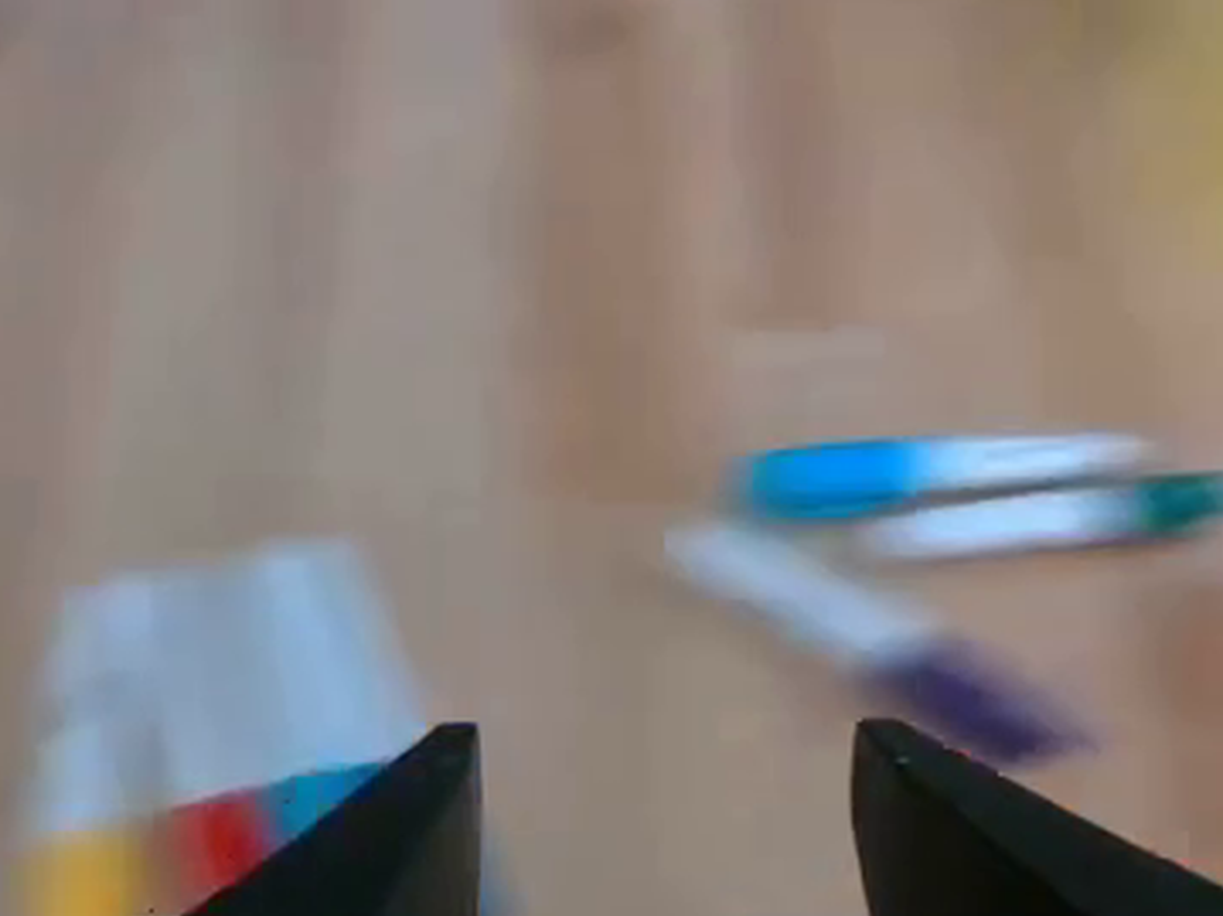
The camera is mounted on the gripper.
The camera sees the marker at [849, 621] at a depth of 8.9 inches.
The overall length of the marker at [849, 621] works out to 3.4 inches.
